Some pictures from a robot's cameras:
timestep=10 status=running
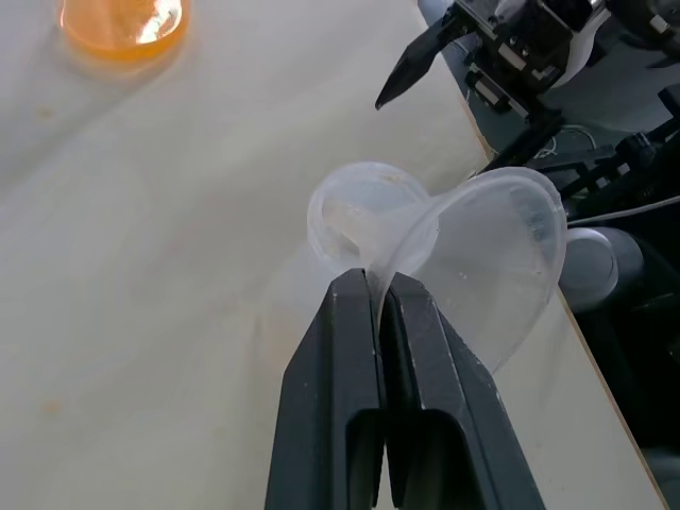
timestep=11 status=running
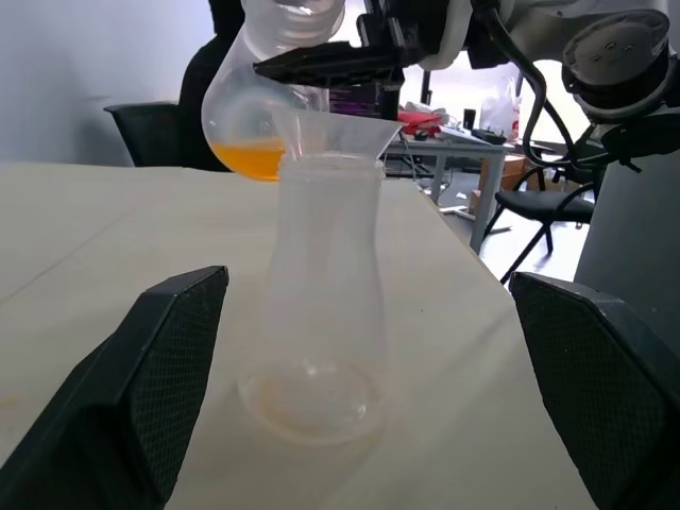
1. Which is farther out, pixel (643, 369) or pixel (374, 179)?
Pixel (374, 179).
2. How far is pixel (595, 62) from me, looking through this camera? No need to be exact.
Approximately 11 inches.
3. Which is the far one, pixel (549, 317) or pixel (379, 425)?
Pixel (379, 425).
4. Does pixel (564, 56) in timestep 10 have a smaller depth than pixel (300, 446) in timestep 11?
Nope.
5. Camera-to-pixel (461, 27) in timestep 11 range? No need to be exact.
Approximately 9 inches.
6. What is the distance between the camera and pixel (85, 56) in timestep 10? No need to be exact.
Approximately 13 inches.
